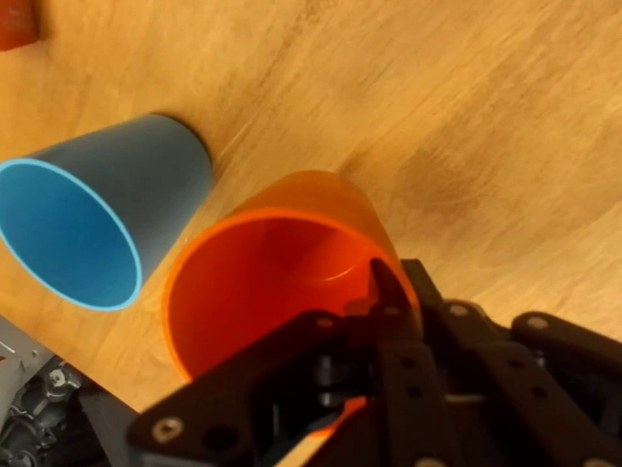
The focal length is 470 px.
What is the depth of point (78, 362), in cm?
43.6
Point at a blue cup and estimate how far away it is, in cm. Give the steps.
Pixel: (151, 175)
Edge pixels: (83, 135), (136, 298)
Apparent span = sqrt((136 - 83)^2 + (298 - 135)^2) = 171 px
Physical span ≈ 7.4 cm
Distance from the camera = focal length * physical span / apparent span = 470 * 7.4 / 171 = 20.3 cm
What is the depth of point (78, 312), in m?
0.389
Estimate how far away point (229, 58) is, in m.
0.221
